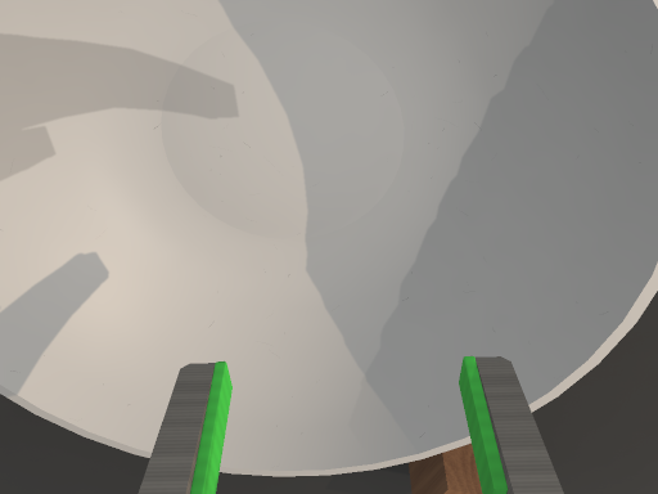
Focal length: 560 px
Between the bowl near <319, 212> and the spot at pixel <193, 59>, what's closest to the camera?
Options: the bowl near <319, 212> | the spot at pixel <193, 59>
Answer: the spot at pixel <193, 59>
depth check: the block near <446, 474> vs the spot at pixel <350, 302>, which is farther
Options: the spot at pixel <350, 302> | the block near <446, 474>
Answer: the block near <446, 474>
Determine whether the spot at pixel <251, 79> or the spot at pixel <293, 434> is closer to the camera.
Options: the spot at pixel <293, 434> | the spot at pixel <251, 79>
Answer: the spot at pixel <251, 79>
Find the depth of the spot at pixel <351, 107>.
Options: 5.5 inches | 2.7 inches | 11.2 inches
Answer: 5.5 inches
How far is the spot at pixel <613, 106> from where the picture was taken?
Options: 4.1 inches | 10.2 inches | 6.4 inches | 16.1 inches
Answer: 4.1 inches
